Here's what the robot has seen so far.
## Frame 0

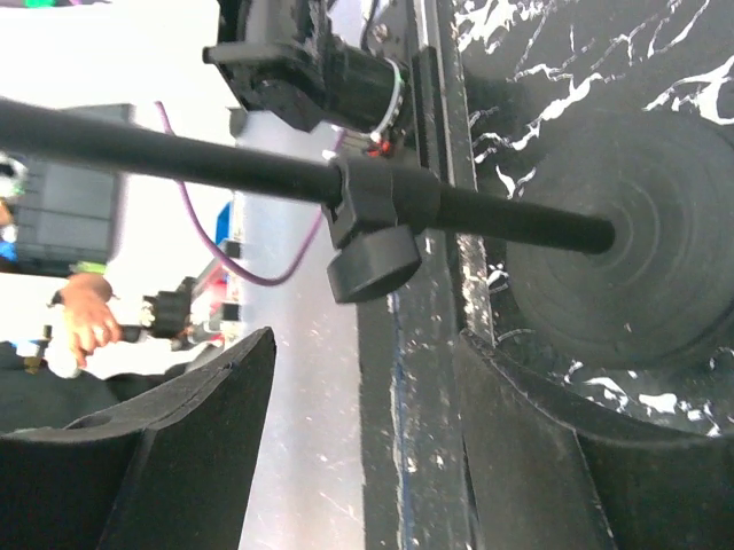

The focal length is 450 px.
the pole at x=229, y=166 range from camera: 11 centimetres
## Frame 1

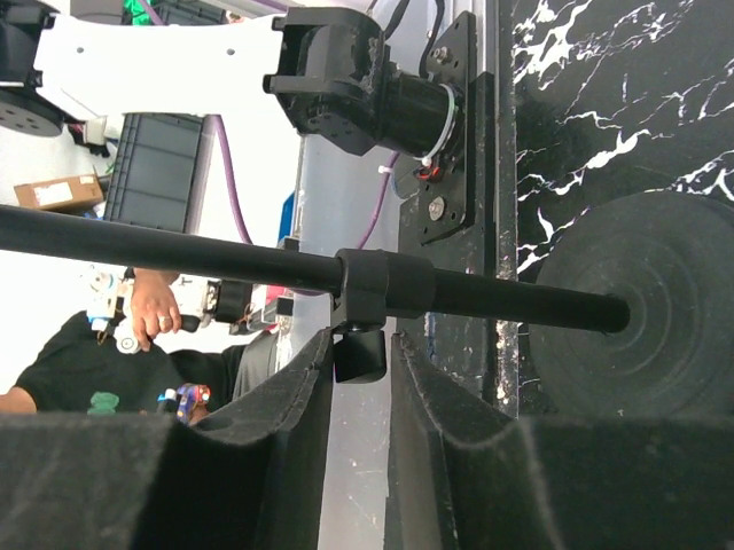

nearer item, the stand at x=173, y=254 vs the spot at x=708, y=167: the stand at x=173, y=254
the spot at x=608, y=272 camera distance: 22 centimetres
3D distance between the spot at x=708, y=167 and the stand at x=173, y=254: 21 centimetres
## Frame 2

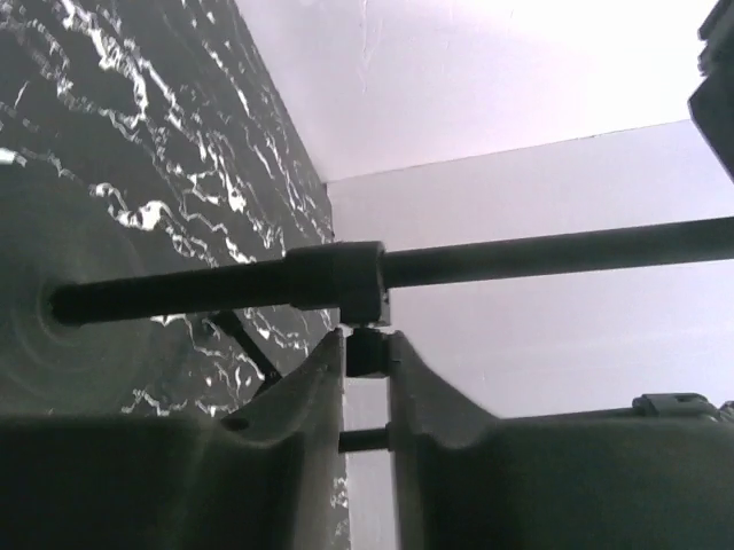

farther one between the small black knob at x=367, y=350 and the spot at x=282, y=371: the spot at x=282, y=371
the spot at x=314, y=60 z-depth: 62 centimetres
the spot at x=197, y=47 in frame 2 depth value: 37 centimetres
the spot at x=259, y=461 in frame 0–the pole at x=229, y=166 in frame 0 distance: 55 centimetres
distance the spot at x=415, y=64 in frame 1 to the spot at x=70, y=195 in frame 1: 202 centimetres
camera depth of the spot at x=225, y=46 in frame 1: 32 centimetres
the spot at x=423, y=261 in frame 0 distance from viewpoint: 33 centimetres
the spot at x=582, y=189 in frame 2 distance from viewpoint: 81 centimetres
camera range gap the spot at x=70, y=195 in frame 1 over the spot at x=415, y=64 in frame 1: 149 centimetres
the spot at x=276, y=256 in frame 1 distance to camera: 14 centimetres
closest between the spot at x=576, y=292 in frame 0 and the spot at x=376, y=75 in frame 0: the spot at x=576, y=292 in frame 0
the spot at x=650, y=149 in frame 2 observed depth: 81 centimetres
